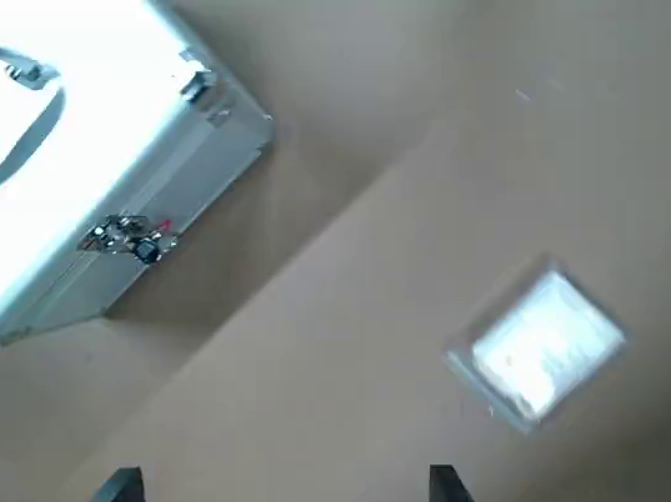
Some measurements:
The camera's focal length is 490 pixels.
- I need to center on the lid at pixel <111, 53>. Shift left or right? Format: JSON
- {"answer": "left"}
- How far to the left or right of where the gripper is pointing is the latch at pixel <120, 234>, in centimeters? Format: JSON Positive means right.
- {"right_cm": -12.4}
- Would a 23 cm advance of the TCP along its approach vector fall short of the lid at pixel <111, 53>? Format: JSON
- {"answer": false}
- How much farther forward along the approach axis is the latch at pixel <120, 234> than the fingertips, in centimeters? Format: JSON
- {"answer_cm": 17.6}
